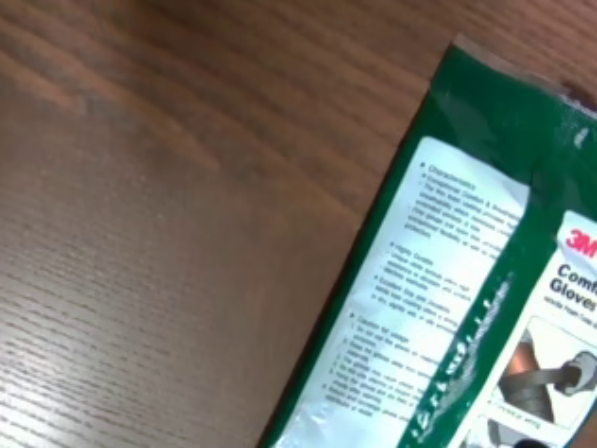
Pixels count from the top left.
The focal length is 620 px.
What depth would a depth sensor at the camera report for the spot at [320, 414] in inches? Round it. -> 10
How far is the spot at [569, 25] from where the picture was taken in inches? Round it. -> 11
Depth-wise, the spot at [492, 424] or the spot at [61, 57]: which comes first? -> spot at [61, 57]
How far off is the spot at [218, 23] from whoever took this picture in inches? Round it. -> 10
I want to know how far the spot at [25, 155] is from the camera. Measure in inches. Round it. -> 9
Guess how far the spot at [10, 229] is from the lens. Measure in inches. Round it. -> 9
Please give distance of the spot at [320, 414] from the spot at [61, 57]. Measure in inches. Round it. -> 7
